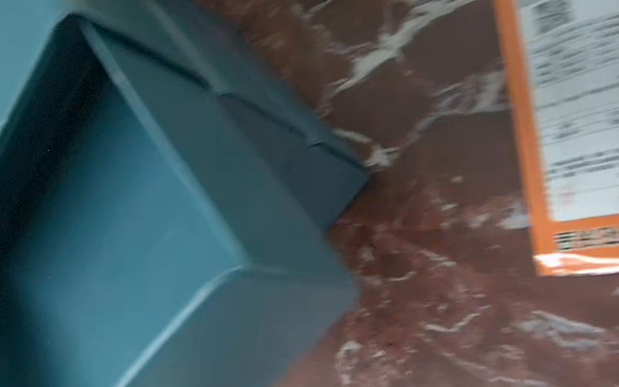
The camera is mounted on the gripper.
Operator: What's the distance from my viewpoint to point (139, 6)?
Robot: 0.228 meters.
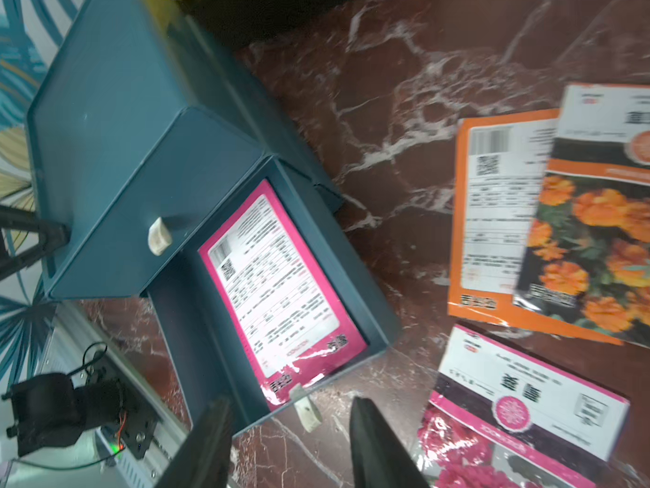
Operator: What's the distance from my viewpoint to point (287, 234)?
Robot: 0.292 meters.
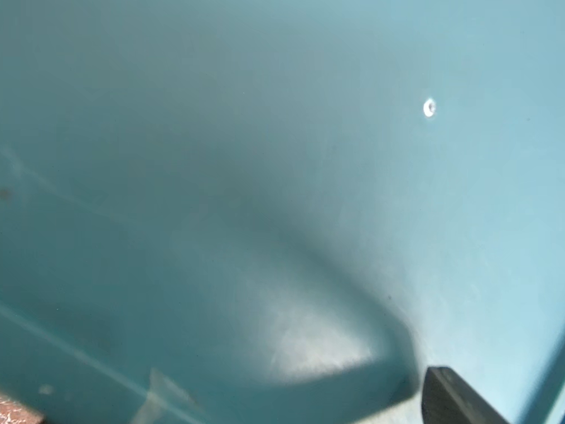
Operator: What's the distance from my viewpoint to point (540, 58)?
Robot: 0.112 meters.
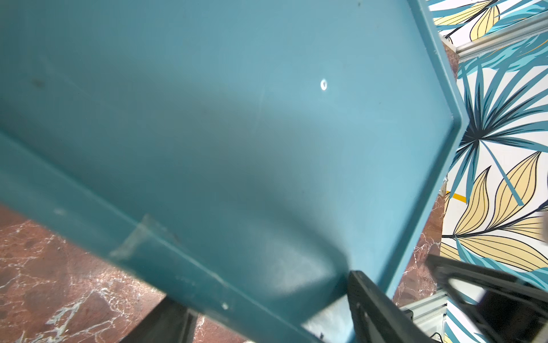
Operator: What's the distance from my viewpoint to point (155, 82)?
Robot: 0.057 meters.
